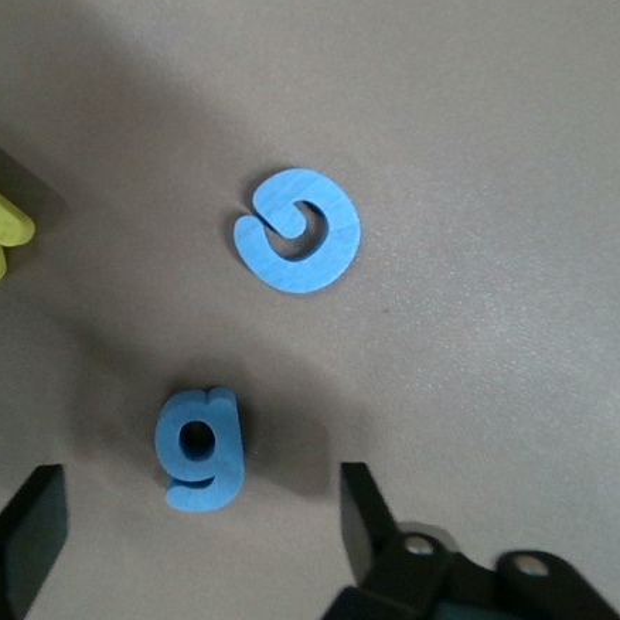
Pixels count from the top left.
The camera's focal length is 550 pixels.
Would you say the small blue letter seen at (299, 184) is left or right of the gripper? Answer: right
